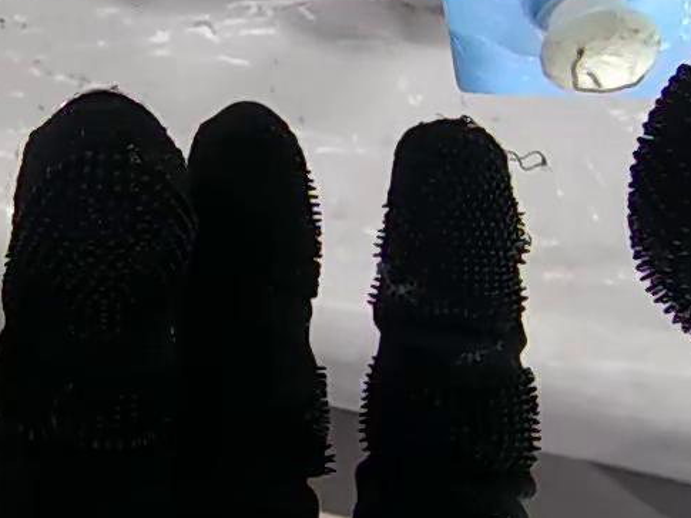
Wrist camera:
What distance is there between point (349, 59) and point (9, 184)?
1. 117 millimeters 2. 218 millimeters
1
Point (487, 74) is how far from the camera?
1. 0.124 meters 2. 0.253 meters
1
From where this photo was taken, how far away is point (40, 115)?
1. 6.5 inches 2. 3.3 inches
1
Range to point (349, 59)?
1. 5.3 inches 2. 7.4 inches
1
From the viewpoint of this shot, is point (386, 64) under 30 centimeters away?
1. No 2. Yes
2
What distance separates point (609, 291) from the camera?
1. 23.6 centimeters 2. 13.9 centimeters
1
